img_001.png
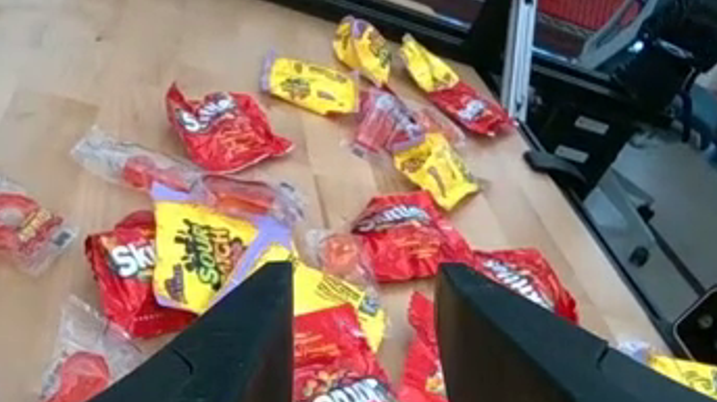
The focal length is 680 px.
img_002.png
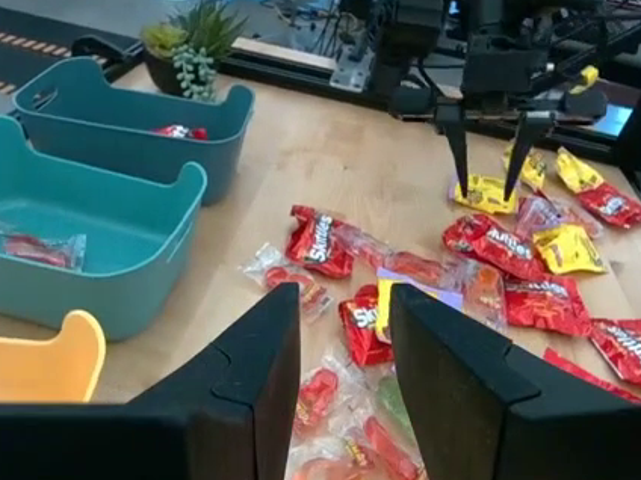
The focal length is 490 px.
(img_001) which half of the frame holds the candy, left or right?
left
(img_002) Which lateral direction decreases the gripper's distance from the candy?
right
